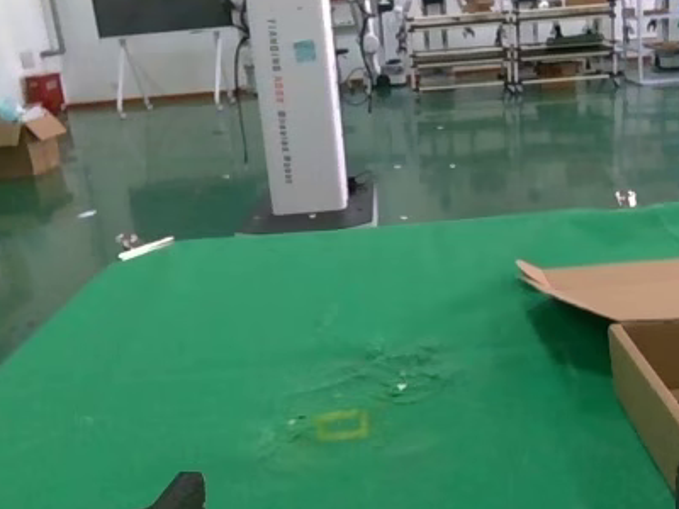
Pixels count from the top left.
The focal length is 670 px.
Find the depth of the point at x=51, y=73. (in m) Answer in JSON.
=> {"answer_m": 6.5}
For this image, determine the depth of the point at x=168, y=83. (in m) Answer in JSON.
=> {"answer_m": 6.6}
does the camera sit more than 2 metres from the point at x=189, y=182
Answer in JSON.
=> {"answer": true}
